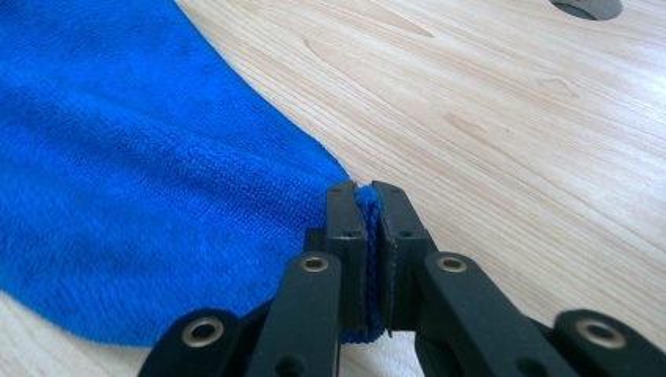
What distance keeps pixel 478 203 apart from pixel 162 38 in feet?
0.575

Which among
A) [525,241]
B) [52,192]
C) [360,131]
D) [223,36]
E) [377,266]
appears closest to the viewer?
[377,266]

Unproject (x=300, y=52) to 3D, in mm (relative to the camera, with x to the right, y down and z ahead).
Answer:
(-17, -75, 189)

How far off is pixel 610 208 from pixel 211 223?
6.43 inches

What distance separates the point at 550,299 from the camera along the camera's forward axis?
125 millimetres

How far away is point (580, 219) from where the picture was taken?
14.3 cm

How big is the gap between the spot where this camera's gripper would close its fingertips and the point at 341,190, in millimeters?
15

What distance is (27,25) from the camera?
0.587 feet

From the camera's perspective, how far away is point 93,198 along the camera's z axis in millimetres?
113

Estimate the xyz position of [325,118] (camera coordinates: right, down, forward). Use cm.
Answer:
(-0.3, -3.4, 16.5)

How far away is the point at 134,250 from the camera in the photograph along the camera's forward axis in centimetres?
9.9

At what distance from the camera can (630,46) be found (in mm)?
205

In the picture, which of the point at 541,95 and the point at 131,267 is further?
the point at 541,95

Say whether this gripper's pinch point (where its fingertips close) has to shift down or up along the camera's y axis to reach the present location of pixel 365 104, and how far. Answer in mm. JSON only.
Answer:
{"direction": "up", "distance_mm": 48}

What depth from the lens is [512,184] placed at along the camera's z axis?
0.150 metres

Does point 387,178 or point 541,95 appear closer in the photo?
point 387,178

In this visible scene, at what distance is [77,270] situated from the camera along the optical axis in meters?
0.094

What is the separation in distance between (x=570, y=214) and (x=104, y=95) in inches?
8.41

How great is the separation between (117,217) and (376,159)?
10.2cm

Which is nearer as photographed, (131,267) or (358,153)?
(131,267)

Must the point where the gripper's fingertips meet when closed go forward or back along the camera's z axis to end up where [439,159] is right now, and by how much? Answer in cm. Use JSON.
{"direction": "forward", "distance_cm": 4.3}

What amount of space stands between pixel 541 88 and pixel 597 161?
49 mm

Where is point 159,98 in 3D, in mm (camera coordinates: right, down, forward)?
(-81, -42, 160)

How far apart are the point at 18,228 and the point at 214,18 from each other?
15.5 centimetres

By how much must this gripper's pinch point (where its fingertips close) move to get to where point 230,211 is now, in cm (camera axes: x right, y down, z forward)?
(-4.3, 0.1, 0.2)

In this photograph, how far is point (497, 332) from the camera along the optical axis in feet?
0.168

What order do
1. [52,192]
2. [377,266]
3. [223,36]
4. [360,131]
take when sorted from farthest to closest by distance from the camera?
1. [223,36]
2. [360,131]
3. [52,192]
4. [377,266]
